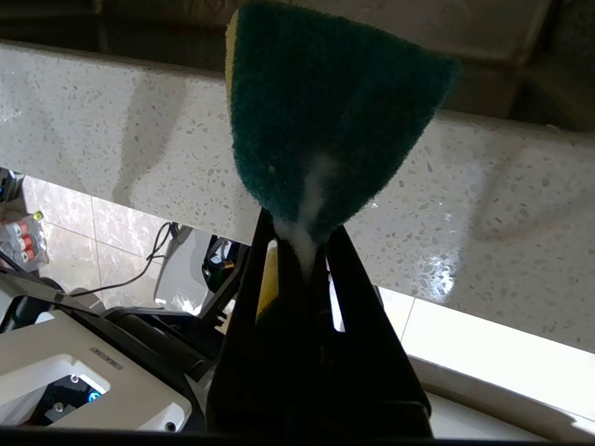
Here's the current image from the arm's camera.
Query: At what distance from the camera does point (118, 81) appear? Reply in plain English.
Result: Depth: 0.248 meters.
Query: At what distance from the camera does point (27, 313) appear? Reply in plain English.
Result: Depth: 0.428 meters.
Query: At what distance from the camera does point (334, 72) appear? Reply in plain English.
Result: Depth: 0.092 meters.
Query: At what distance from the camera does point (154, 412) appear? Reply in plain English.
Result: Depth: 0.370 meters.
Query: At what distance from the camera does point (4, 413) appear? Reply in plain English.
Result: Depth: 0.330 meters.
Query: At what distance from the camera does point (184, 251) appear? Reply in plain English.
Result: Depth: 1.123 meters.
